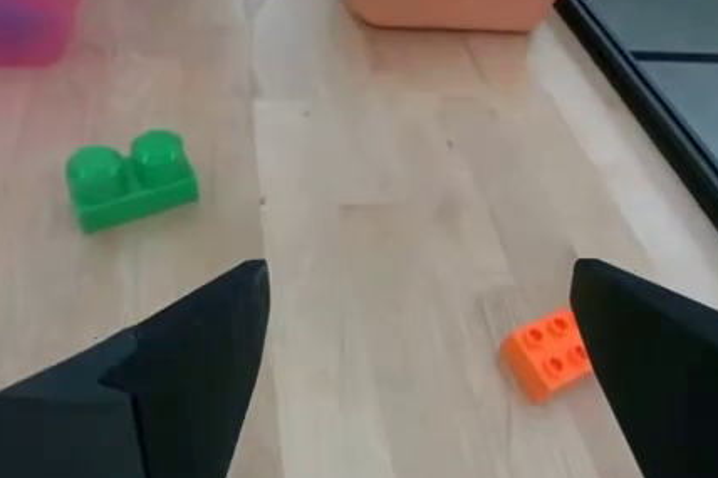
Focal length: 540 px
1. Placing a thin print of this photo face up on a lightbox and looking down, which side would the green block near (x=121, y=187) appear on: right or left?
left
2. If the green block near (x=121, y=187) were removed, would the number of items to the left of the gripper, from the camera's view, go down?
yes
